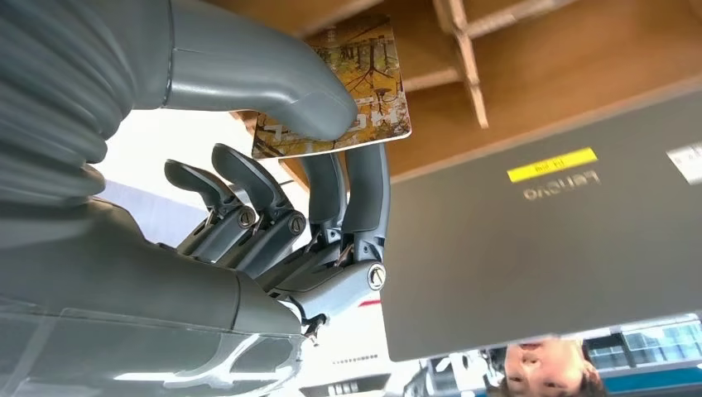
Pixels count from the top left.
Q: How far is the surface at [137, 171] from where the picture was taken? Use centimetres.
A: About 42.3 centimetres
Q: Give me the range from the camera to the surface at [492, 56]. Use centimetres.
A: About 19.2 centimetres
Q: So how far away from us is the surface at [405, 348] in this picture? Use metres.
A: About 0.310 metres
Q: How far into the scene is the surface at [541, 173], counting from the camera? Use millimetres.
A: About 340 millimetres
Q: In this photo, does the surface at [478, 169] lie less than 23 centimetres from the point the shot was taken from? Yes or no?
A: No
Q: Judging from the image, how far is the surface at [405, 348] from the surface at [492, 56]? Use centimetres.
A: About 24.0 centimetres
